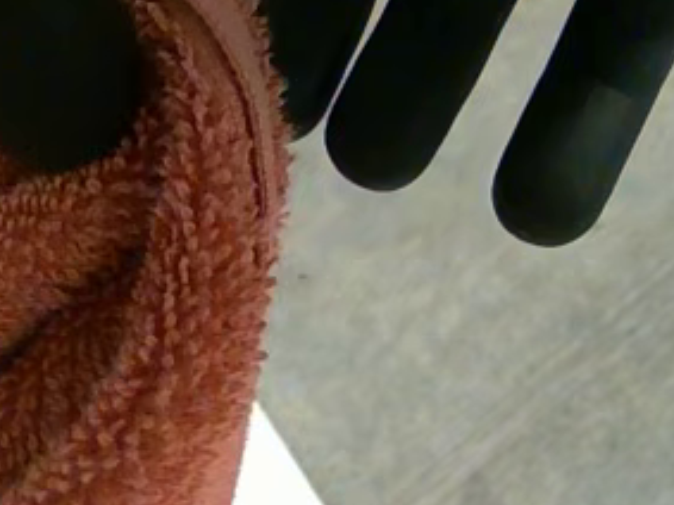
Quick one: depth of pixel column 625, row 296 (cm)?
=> 69.6 cm
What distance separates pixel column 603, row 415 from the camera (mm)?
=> 691 mm
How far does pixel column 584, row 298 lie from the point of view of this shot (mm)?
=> 710 mm
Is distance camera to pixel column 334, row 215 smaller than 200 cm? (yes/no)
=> yes
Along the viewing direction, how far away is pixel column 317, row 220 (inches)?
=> 32.6 in
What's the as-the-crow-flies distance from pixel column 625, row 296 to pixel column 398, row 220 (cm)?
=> 19.1 cm
